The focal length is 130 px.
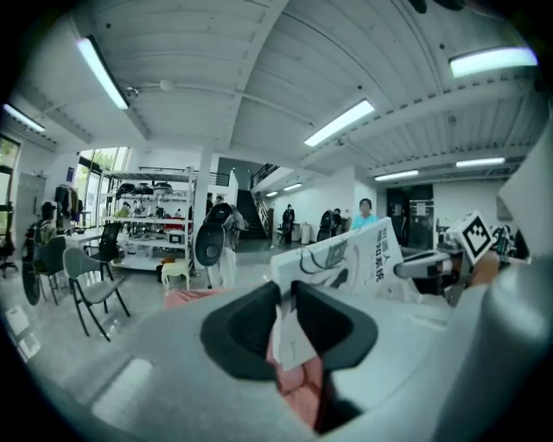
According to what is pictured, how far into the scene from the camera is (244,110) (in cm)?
170.7

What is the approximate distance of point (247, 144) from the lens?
9.108 feet

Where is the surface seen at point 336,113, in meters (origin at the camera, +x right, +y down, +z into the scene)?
(0.864, -1.668, 1.643)

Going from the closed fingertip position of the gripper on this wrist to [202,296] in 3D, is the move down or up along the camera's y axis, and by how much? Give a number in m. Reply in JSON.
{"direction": "down", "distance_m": 0.249}

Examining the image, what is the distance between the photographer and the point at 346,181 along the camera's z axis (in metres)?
3.444

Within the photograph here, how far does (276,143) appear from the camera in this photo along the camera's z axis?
272.6 centimetres

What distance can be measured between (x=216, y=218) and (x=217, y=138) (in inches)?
83.21

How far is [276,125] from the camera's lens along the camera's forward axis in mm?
2105

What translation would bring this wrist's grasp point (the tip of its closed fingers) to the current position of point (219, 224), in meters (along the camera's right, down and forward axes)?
(-0.708, 0.019, 1.278)

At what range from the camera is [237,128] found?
7.043ft

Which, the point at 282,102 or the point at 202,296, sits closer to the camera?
the point at 202,296

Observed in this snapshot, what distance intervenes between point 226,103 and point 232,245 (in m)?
2.084

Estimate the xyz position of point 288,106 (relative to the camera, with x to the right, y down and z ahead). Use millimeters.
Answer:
(95, -1709, 1623)

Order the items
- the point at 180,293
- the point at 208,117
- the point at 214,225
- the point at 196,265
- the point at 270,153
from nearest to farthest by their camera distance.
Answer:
1. the point at 180,293
2. the point at 214,225
3. the point at 208,117
4. the point at 196,265
5. the point at 270,153

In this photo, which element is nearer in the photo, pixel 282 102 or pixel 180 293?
pixel 180 293

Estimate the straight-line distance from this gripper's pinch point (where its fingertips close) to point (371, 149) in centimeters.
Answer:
352.9

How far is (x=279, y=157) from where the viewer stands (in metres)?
3.207

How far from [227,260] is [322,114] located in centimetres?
255.0

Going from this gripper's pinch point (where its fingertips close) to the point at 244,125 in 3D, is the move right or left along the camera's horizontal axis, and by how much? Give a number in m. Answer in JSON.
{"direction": "left", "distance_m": 0.715}

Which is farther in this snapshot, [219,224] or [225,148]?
[225,148]

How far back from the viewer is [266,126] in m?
2.126

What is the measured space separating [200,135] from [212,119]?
703mm

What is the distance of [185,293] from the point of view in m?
0.386

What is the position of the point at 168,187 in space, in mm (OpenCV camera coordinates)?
(-2003, -547, 1855)

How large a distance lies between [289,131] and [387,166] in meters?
2.960

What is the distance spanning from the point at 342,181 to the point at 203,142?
12.276ft

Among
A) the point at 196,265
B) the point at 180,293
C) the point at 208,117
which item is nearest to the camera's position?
the point at 180,293
